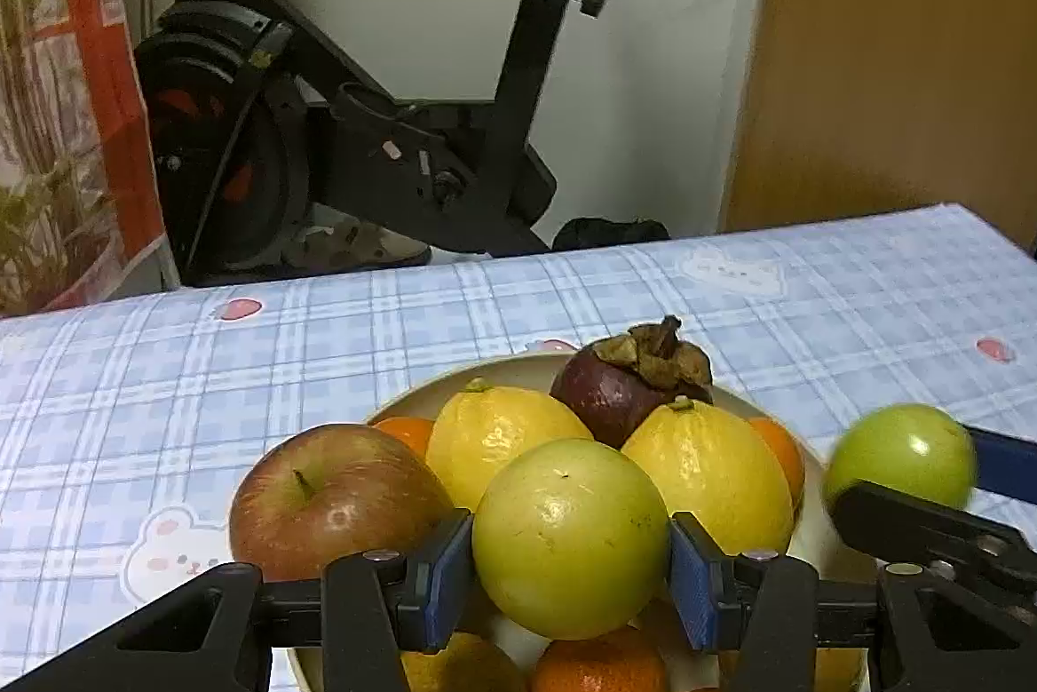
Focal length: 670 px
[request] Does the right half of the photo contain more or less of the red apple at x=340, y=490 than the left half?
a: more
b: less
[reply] b
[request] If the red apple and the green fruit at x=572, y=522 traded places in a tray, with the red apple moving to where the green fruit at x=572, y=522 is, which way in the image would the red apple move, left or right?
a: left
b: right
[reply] b
